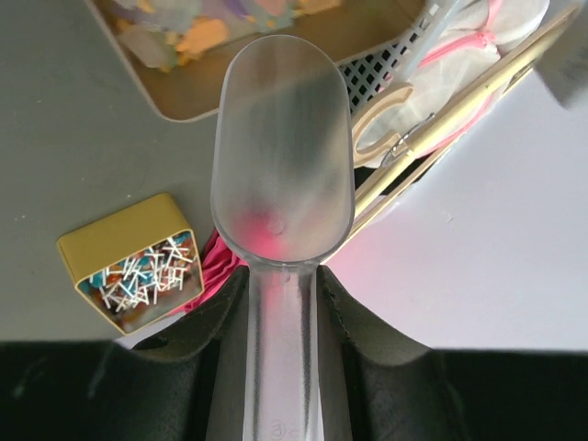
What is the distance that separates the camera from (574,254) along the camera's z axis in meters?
0.415

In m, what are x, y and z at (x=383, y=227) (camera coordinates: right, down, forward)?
(0.147, 0.006, 0.591)

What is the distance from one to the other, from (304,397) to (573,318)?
459mm

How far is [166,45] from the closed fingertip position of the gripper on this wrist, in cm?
18.4

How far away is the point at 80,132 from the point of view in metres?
0.257

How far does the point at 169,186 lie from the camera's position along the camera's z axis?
363 millimetres

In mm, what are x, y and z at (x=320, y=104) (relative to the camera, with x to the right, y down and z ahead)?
(10, -45, 135)

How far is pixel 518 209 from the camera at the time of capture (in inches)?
17.68

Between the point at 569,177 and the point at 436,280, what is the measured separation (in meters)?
0.216

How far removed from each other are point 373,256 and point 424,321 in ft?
0.423

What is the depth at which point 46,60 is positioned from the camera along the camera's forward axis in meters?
0.208

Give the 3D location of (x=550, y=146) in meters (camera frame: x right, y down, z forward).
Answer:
(0.300, -0.090, 0.415)

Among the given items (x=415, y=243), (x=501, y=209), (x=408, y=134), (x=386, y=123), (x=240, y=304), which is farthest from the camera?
(x=415, y=243)

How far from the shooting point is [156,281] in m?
0.456

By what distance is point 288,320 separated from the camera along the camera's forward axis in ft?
0.399

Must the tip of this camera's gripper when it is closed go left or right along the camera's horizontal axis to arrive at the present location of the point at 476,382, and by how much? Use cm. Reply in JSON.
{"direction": "right", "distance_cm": 2.0}

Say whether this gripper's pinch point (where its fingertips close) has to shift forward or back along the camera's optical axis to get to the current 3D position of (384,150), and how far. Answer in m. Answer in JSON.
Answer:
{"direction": "forward", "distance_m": 0.161}

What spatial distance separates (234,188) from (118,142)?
0.660 feet

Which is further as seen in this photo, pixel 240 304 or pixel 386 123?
pixel 386 123

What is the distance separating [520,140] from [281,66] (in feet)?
1.368

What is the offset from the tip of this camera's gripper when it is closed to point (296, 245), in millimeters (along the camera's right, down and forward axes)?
(4, -13, -26)

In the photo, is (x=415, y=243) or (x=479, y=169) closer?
(x=479, y=169)

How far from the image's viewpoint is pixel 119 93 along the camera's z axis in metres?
0.252

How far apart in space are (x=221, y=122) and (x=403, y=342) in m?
0.094

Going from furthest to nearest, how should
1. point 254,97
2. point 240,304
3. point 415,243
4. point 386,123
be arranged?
point 415,243
point 386,123
point 254,97
point 240,304

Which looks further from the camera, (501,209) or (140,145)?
(501,209)

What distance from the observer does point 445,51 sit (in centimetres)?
28.2
